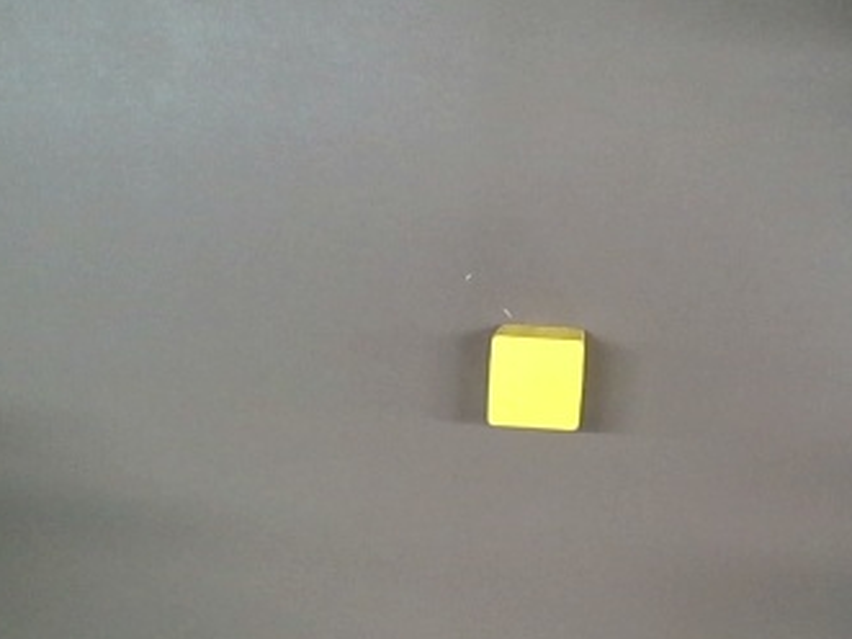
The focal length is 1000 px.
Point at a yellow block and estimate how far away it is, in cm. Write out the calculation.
Position in the image: (539, 364)
Edges: (533, 428), (539, 328)
Apparent size = sqrt((539 - 533)**2 + (428 - 328)**2) = 100 px
Real size ~ 5.4 cm
Distance from the camera = focal length * real size / apparent size = 1000 * 5.4 / 100 = 54.0 cm
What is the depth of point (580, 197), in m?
0.56
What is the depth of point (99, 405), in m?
0.59
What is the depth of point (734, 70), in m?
0.55
